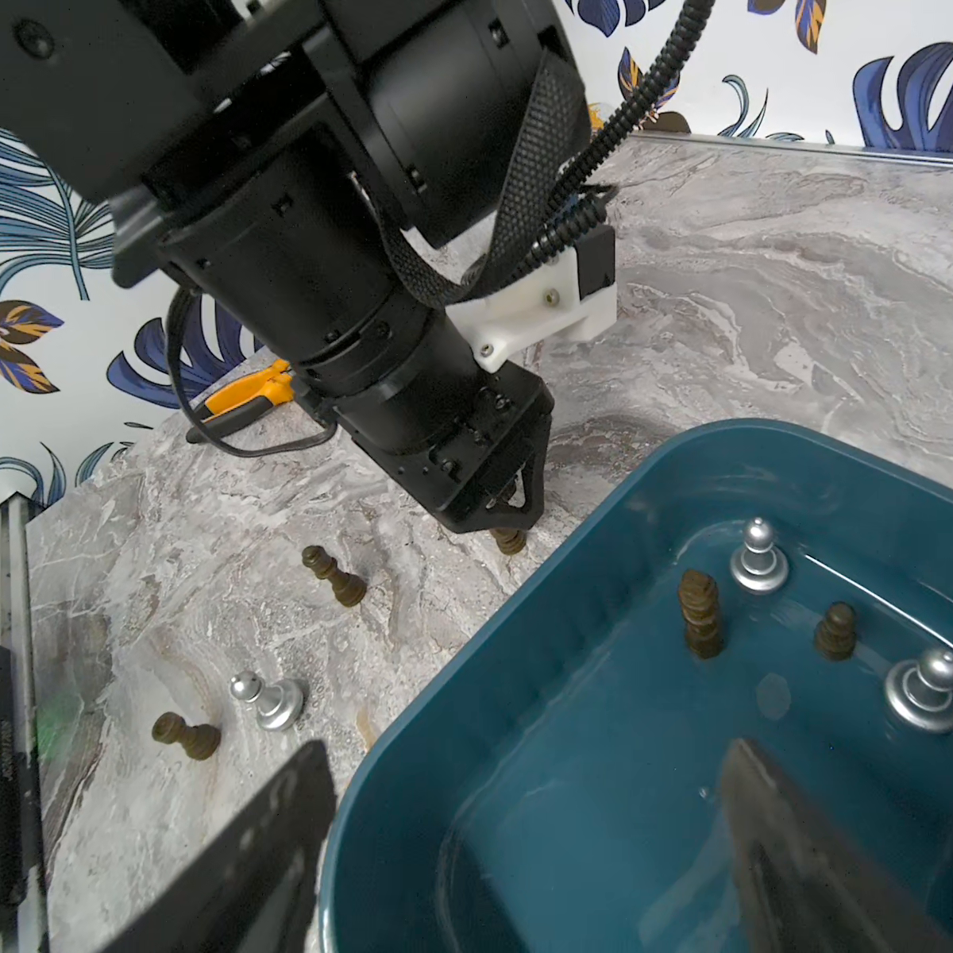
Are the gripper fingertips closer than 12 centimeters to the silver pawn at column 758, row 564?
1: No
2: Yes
1
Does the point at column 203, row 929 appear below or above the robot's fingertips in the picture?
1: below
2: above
1
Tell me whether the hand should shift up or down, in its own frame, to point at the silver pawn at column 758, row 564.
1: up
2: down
2
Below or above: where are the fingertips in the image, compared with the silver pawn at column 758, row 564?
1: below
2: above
1
